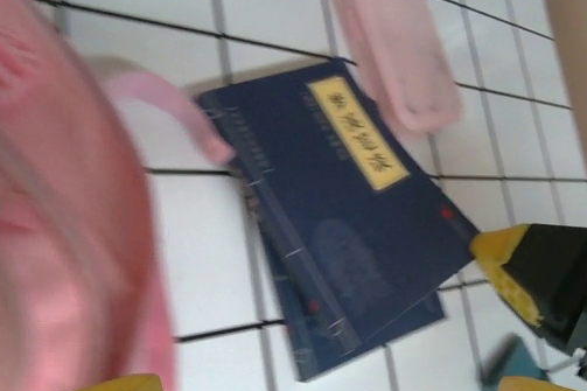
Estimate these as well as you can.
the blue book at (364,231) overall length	18.3 centimetres
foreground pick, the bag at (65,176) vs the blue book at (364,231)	The bag
